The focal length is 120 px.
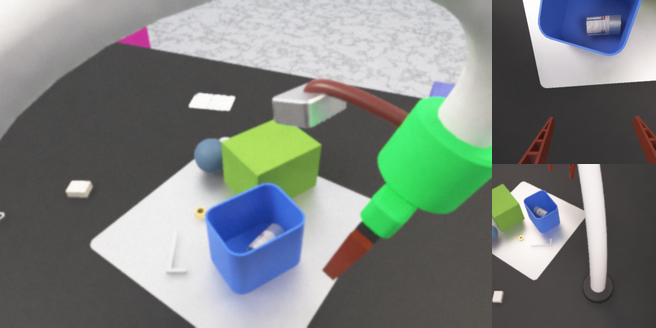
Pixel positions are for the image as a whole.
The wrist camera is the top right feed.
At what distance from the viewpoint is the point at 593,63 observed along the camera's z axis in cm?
22.4

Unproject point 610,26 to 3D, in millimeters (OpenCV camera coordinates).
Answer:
(55, -80, 179)

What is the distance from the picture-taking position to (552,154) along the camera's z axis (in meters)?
0.295

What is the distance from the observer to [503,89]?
289 millimetres

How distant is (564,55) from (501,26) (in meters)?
0.135

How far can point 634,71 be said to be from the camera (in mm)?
208

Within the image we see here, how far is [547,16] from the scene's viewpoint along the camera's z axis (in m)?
0.168

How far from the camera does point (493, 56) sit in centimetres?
27.7

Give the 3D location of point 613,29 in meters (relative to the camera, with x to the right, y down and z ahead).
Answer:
(0.060, -0.076, 0.181)

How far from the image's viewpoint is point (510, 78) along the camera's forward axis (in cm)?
27.8

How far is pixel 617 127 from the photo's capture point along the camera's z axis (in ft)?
0.782

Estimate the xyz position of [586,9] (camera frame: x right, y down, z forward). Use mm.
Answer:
(21, -117, 207)

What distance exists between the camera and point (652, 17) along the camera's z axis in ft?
0.611
